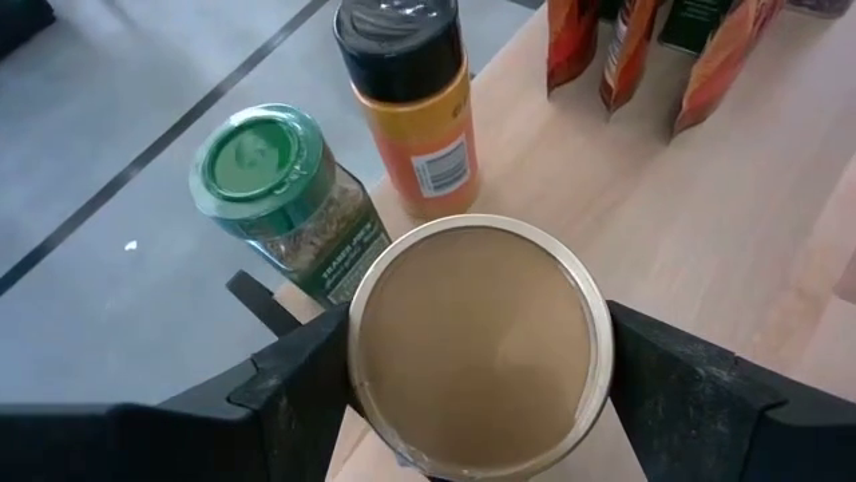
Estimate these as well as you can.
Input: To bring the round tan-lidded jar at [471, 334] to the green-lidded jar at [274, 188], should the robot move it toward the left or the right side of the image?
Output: left
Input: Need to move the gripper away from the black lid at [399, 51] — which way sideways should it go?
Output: right
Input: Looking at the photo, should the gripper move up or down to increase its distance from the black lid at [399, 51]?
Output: down
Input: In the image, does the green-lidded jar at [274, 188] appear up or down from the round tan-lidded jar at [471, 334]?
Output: up
